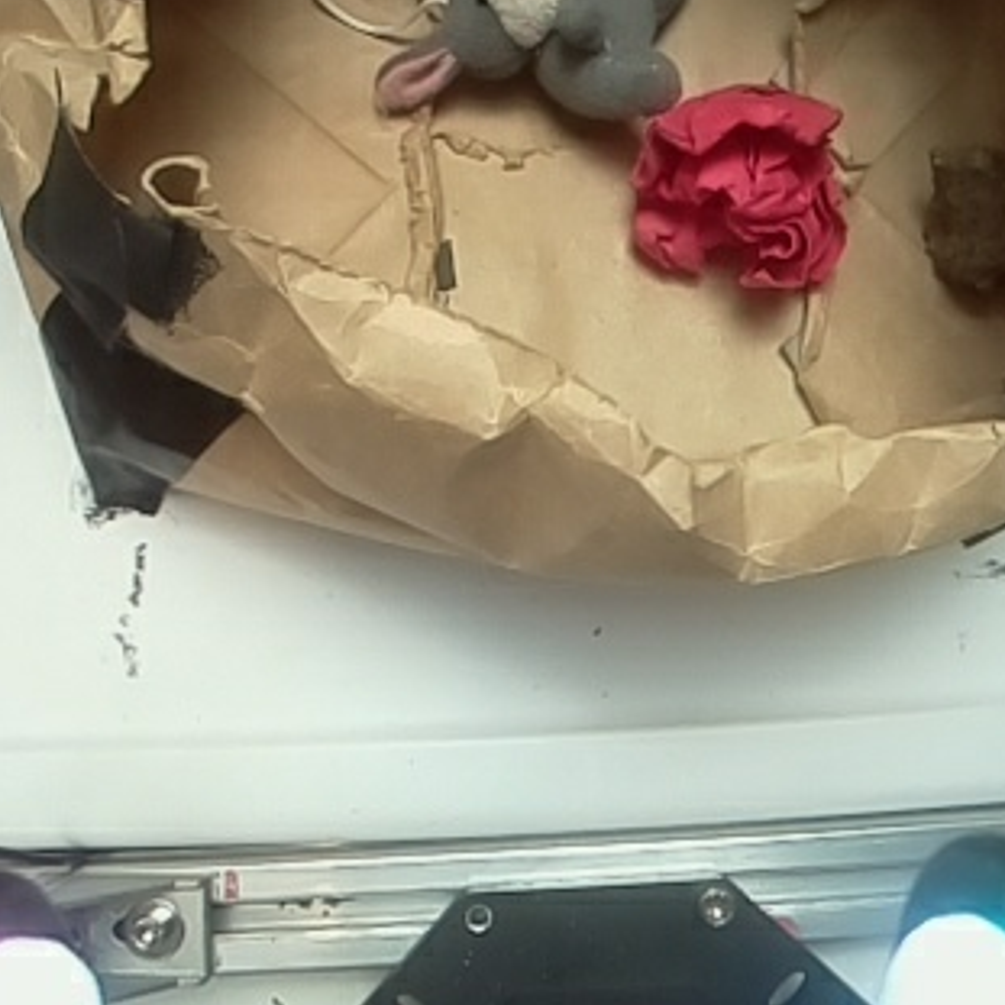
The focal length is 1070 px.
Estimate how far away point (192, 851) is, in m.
0.295
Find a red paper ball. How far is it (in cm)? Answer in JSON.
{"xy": [744, 189], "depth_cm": 26.2}
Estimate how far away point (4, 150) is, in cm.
19.8
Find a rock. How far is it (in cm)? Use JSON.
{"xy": [977, 221], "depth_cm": 27.2}
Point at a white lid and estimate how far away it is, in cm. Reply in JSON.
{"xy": [547, 670], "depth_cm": 29.2}
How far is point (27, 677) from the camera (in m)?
0.299
